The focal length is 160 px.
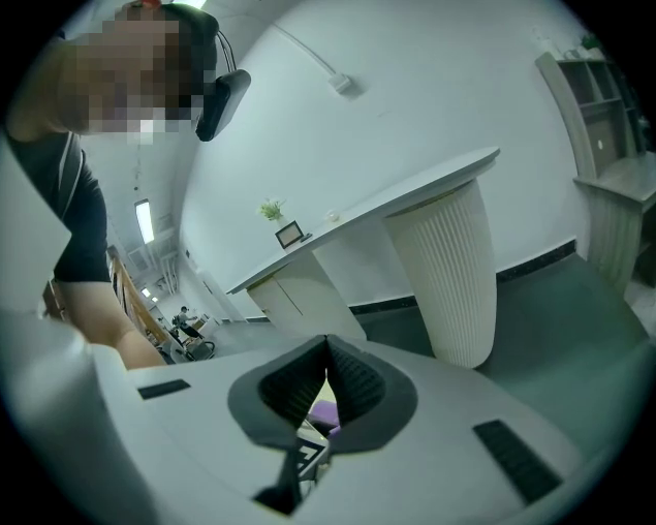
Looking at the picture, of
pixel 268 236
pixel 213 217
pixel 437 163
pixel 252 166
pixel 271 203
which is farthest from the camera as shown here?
pixel 213 217

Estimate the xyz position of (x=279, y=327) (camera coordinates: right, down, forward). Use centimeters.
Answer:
(-23.5, 31.5, 71.1)

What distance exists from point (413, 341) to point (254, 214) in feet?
4.677

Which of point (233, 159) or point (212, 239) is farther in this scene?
point (212, 239)

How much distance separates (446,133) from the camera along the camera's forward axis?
0.459 metres

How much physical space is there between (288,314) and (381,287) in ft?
2.105

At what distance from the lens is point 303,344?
9.2 cm

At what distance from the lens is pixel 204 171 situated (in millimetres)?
1216

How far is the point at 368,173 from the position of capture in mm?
701

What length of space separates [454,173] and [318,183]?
0.771 metres

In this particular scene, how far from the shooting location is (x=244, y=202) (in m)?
1.165

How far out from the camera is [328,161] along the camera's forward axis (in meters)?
0.750

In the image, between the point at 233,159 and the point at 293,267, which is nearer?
the point at 293,267

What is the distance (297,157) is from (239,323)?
3.167m

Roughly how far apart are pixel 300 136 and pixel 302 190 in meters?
0.316

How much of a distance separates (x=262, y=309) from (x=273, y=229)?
2.297 feet

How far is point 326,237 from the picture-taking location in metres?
0.359

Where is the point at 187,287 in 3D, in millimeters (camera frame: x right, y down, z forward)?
(-4690, 864, 4137)

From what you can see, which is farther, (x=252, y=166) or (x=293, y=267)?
(x=252, y=166)

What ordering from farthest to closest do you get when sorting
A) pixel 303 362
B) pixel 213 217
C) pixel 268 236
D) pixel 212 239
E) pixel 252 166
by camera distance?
pixel 212 239, pixel 213 217, pixel 268 236, pixel 252 166, pixel 303 362

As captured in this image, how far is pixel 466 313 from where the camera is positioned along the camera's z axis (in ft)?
1.150

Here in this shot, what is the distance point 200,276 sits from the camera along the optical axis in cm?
283.1

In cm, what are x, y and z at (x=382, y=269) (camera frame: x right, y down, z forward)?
(34.0, 4.2, 94.2)
